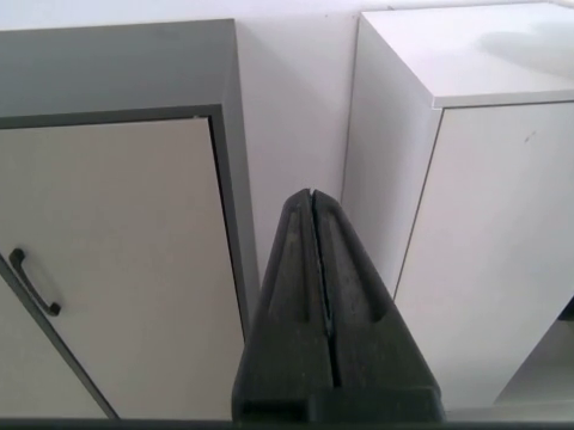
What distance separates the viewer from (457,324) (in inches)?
16.25

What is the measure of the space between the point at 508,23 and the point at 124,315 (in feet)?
1.452

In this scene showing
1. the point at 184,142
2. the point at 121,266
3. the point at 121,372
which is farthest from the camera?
the point at 121,372

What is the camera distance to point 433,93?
0.249 meters

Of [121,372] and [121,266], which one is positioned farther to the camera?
[121,372]

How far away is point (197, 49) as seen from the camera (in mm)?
327

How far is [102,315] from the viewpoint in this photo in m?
0.362

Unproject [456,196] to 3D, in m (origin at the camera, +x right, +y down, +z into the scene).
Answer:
(0.128, -0.014, 0.301)

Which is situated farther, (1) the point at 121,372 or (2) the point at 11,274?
(1) the point at 121,372

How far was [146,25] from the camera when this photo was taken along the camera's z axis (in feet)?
1.268

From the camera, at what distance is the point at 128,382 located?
1.447 feet

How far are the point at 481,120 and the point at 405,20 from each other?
16.9 cm

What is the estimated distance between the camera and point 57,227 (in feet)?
0.951

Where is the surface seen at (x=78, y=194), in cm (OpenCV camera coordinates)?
(-14.7, -1.5, 27.3)

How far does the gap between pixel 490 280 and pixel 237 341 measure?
25.5 cm

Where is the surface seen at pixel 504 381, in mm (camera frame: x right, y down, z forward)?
(281, 216, 508)

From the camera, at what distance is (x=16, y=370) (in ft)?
1.334

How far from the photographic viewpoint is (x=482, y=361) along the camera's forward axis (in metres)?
0.467

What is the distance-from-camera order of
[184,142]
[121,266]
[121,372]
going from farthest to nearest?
[121,372] > [121,266] > [184,142]

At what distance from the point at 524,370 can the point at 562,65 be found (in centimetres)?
48.9

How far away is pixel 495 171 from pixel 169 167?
233mm

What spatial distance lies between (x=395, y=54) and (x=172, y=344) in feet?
1.120
